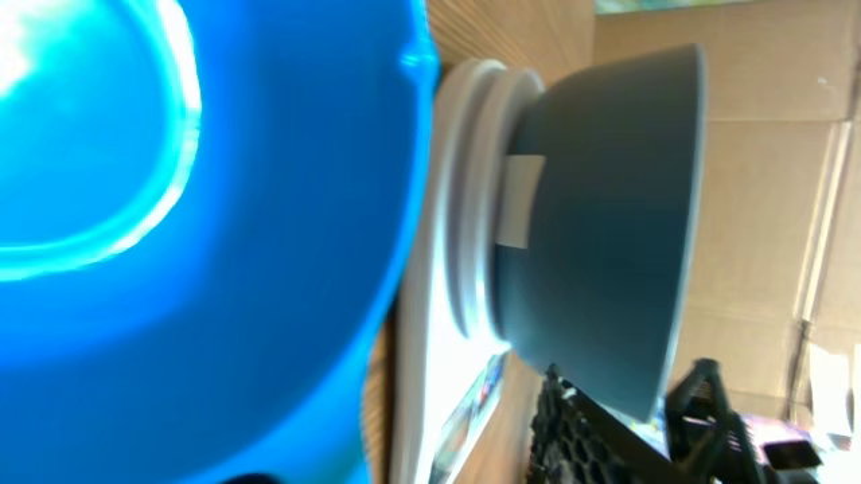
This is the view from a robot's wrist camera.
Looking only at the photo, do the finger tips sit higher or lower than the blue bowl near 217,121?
lower

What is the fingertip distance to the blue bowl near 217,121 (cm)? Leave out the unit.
7.7

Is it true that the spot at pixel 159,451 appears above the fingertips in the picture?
no

